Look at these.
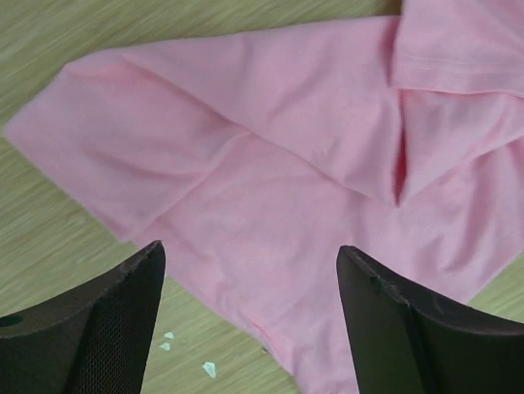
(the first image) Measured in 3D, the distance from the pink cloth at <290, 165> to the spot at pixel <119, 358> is 195 millimeters.
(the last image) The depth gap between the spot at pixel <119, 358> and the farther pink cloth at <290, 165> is 174 millimeters.
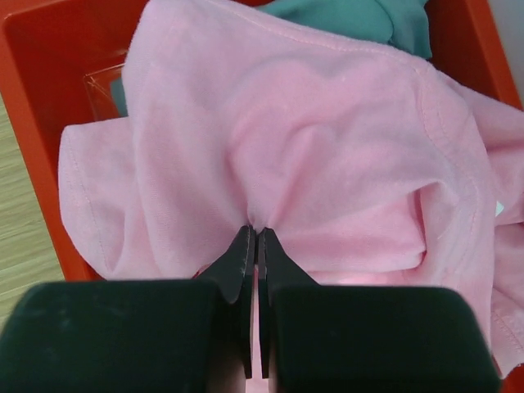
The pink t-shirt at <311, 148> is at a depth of 144 millimeters.
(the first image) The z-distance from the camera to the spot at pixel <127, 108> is 250 millimeters.
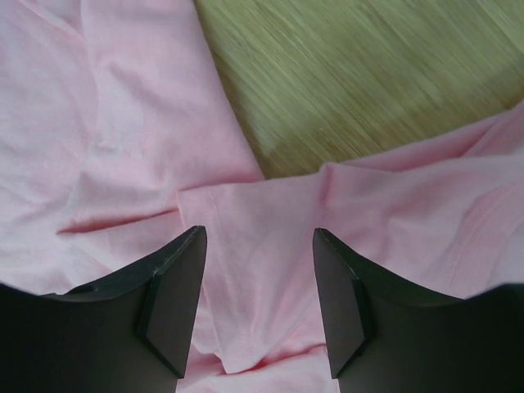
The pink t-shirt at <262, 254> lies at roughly 192 millimeters from the camera.
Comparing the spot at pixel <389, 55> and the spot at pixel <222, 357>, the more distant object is the spot at pixel <222, 357>.
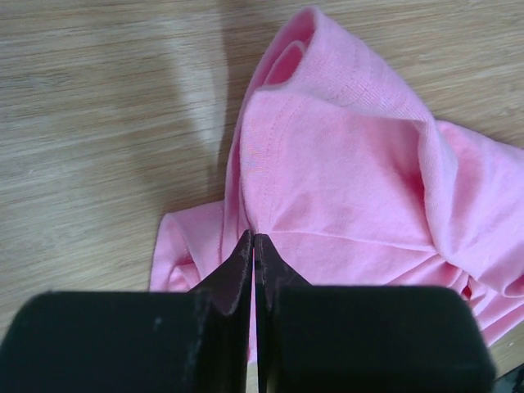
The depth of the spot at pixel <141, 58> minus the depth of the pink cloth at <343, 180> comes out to -54 millimeters.
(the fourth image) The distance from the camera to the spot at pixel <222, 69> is 132 millimeters.
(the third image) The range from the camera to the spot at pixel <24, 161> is 219 millimeters.
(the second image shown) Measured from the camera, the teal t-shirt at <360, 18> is 184 millimeters away.
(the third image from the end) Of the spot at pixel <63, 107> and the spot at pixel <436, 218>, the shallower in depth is the spot at pixel <436, 218>.
